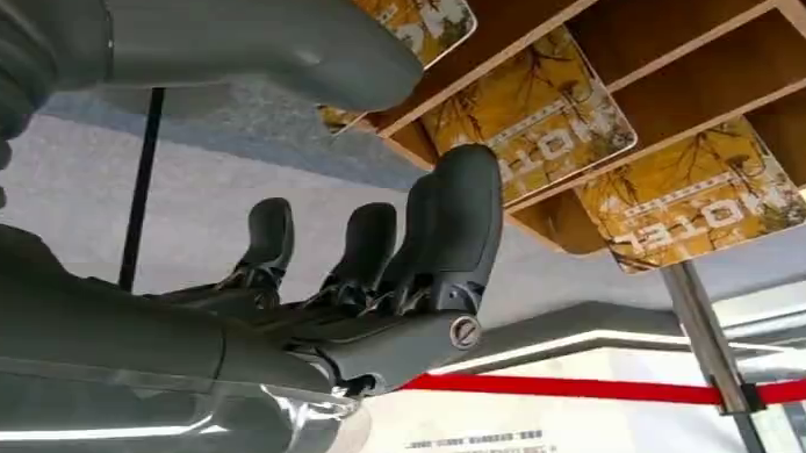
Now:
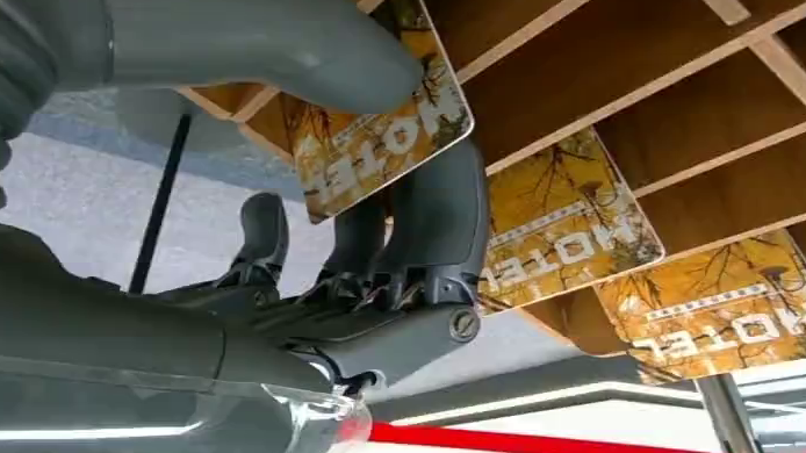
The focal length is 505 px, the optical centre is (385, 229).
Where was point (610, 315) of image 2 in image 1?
[592, 216]
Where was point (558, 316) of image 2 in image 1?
[544, 223]
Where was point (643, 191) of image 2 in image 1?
[616, 85]
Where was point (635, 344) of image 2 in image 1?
[616, 240]
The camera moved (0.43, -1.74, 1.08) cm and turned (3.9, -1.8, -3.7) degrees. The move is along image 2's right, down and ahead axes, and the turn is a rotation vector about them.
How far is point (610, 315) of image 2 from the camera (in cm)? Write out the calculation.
Same point in image 1: (592, 216)
Lens distortion: small
Without the rotation = (592, 216) rotated by (-3.9, 1.8, 3.7) degrees = (610, 265)
Disparity in y = 265 - 315 = -50 px
Pixels from centre = 265 - 229 = 36 px
Depth = (focal length · move down - pixels from centre · move ahead) / disparity = (505 · (-1.74) - 36 · 1.08) / (-50) = (-878.7 - 38.88) / (-50) = -917.58 / (-50) = 18.4 cm
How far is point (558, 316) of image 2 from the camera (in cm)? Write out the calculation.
Same point in image 1: (544, 223)
Lens distortion: small
Without the rotation = (544, 223) rotated by (-3.9, 1.8, 3.7) degrees = (561, 268)
Disparity in y = 268 - 316 = -48 px
Pixels from centre = 268 - 229 = 39 px
Depth = (focal length · move down - pixels from centre · move ahead) / disparity = (505 · (-1.74) - 39 · 1.08) / (-48) = (-878.7 - 42.12) / (-48) = -920.82 / (-48) = 19.2 cm
